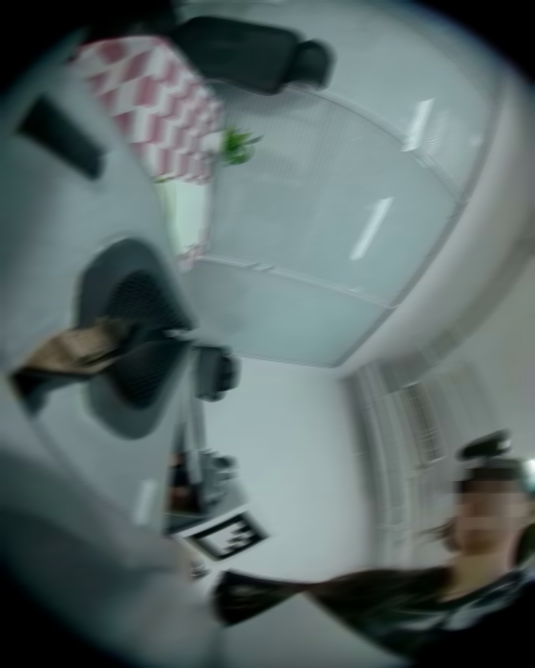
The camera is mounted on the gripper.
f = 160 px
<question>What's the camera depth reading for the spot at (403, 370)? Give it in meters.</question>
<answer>2.03 meters.</answer>
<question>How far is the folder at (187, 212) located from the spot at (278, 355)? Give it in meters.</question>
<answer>1.61 meters.</answer>
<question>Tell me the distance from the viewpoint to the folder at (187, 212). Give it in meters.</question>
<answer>0.43 meters.</answer>
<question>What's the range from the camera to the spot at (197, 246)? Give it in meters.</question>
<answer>0.74 meters.</answer>
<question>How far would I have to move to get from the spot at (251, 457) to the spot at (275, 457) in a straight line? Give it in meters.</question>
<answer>0.26 meters.</answer>
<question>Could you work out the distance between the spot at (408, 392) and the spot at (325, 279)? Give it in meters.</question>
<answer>1.63 meters.</answer>
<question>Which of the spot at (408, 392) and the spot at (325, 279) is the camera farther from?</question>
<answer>The spot at (408, 392).</answer>
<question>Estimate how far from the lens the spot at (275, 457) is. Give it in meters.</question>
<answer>1.41 meters.</answer>
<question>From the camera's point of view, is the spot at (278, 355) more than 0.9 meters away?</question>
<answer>Yes.</answer>
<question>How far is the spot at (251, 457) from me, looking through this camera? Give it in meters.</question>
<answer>1.36 meters.</answer>
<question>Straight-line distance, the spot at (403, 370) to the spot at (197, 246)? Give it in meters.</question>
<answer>3.02 meters.</answer>
